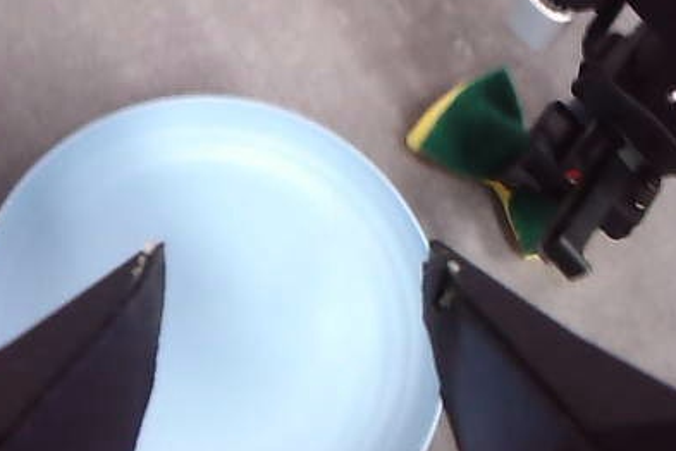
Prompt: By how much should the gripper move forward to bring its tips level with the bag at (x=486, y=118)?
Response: bag not found

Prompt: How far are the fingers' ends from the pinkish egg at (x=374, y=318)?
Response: no pinkish egg visible

